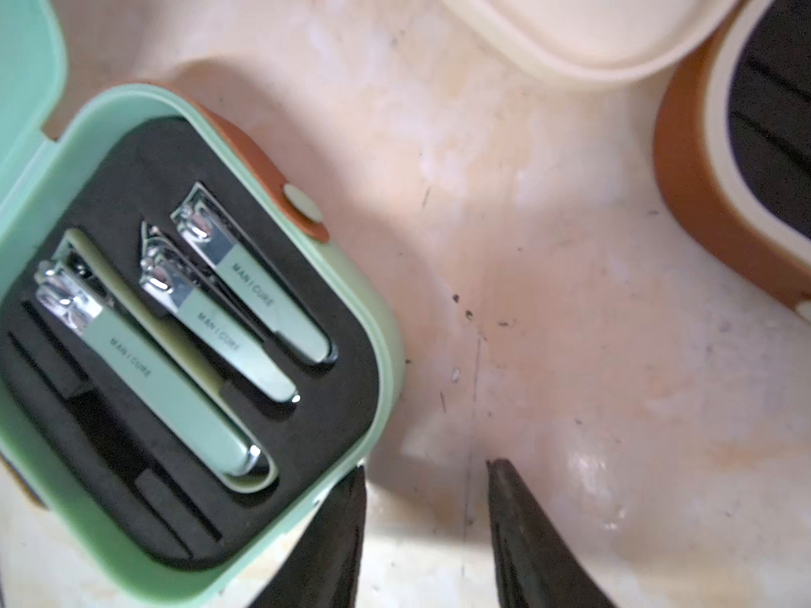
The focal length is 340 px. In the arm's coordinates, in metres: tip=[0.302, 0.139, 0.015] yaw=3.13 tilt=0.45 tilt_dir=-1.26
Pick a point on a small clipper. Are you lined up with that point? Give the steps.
Small clipper: at (201, 218)
Spot straight below the gripper: (425, 478)
Offset right in the picture ~ -0.056 m
Offset up in the picture ~ 0.070 m
Picture right, in the arm's axes = (cos(yaw), sin(yaw)) = (cos(3.13), sin(3.13)) = (-1.000, 0.012)
Picture up, in the arm's axes = (-sin(yaw), cos(yaw)) = (-0.012, -1.000)
Move = offset right * picture right + offset up * picture up = -0.056 * (-1.000, 0.012) + 0.070 * (-0.012, -1.000) = (0.055, -0.071) m
Goal = tip + move = (0.302, 0.139) + (0.055, -0.071) = (0.357, 0.068) m
Length of the move = sqrt(0.055**2 + (-0.071)**2) = 0.090 m
Lined up (within 0.02 m)? 0.090 >= 0.02, so no
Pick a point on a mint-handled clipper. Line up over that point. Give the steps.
Mint-handled clipper: at (72, 294)
Spot straight below the gripper: (425, 478)
Offset right in the picture ~ -0.095 m
Offset up in the picture ~ 0.052 m
Picture right, in the arm's axes = (cos(yaw), sin(yaw)) = (cos(3.13), sin(3.13)) = (-1.000, 0.012)
Picture up, in the arm's axes = (-sin(yaw), cos(yaw)) = (-0.012, -1.000)
Move = offset right * picture right + offset up * picture up = -0.095 * (-1.000, 0.012) + 0.052 * (-0.012, -1.000) = (0.094, -0.053) m
Goal = tip + move = (0.302, 0.139) + (0.094, -0.053) = (0.396, 0.086) m
Length of the move = sqrt(0.094**2 + (-0.053)**2) = 0.108 m
Already lined up (within 0.02 m)? 0.108 >= 0.02, so no
